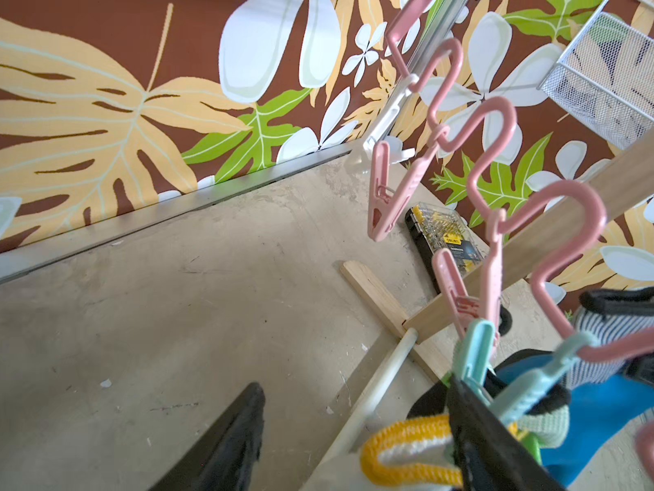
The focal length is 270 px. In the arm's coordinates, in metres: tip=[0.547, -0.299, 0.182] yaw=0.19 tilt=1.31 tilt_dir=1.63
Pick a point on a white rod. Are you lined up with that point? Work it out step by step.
White rod: pixel (375, 391)
Where the gripper would land if it went straight down: (257, 473)
Error right in the picture ≈ 0.093 m
Error up in the picture ≈ 0.064 m
Picture right, in the arm's axes = (cos(yaw), sin(yaw)) = (cos(0.19), sin(0.19)) = (0.982, 0.189)
Picture up, in the arm's axes = (-sin(yaw), cos(yaw)) = (-0.189, 0.982)
Move = error right × picture right + error up × picture up = 0.093 × (0.982, 0.189) + 0.064 × (-0.189, 0.982) = (0.079, 0.080) m
Goal = tip + move = (0.547, -0.299) + (0.079, 0.080) = (0.626, -0.219) m
Distance to move = √(0.079² + 0.080²) = 0.112 m
Lined up (within 0.02 m)? 0.112 ≥ 0.02, so no
